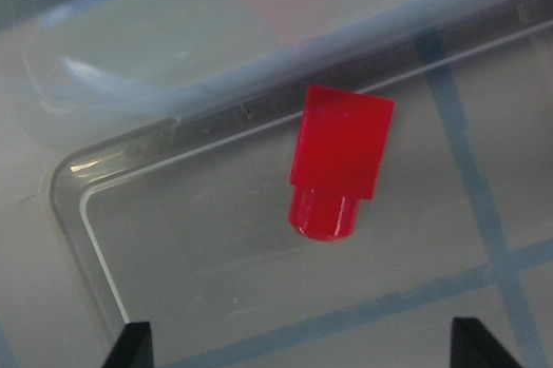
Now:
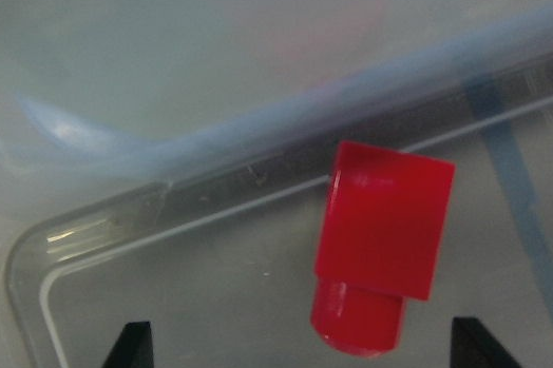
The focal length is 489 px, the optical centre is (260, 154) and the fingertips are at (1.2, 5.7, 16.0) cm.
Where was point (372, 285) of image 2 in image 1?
[332, 190]
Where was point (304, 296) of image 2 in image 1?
[284, 204]
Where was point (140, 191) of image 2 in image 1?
[155, 125]
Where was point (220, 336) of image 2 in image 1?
[220, 235]
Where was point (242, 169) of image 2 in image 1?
[236, 106]
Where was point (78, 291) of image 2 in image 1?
[110, 203]
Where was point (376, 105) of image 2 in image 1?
[342, 54]
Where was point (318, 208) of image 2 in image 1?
[296, 136]
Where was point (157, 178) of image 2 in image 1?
[169, 115]
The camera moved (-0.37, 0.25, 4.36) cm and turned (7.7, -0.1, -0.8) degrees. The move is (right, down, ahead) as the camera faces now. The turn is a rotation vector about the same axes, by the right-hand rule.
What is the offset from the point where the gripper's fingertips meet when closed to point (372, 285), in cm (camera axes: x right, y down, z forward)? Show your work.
Same point in image 1: (332, 190)
Lens distortion: small
Corrected for the turn = (332, 190) rotated by (-7.7, 0.1, 0.8) degrees = (333, 258)
Shift in x = 333 - 372 = -39 px
Pixels from centre = 333 - 260 = 73 px
Depth = (focal length · move right - pixels from centre · move ahead) / shift = (489 · (-0.37) - 73 · 4.36) / (-39) = (-180.93 - 318.28) / (-39) = -499.21 / (-39) = 12.8 cm
Right of the camera = (x - centre x) · depth / focal length = (372 - 260) · 12.8 / 489 = 2.9 cm
Down from the camera = (y - centre y) · depth / focal length = (285 - 154) · 12.8 / 489 = 3.4 cm
Offset = (right, down, depth) - fingertips = (2.9, 3.4, 12.8) - (1.2, 5.7, 16.0) = (1.7, -2.3, -3.2) cm
Between the fingers? no
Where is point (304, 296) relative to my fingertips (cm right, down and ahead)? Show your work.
Same point in image 1: (284, 204)
Lens distortion: small
Corrected for the turn = (284, 204) rotated by (-7.7, 0.1, 0.8) degrees = (284, 272)
Shift in y = 272 - 296 = -24 px
Pixels from centre = 272 - 154 = 118 px
Depth = (focal length · move down - pixels from centre · move ahead) / shift = (489 · 0.25 - 118 · 4.36) / (-24) = (122.25 - 514.48) / (-24) = -392.23 / (-24) = 16.3 cm
Right of the camera = (x - centre x) · depth / focal length = (304 - 260) · 16.3 / 489 = 1.5 cm
Down from the camera = (y - centre y) · depth / focal length = (296 - 154) · 16.3 / 489 = 4.7 cm
Offset = (right, down, depth) - fingertips = (1.5, 4.7, 16.3) - (1.2, 5.7, 16.0) = (0.3, -1.0, 0.3) cm
Between the fingers? yes
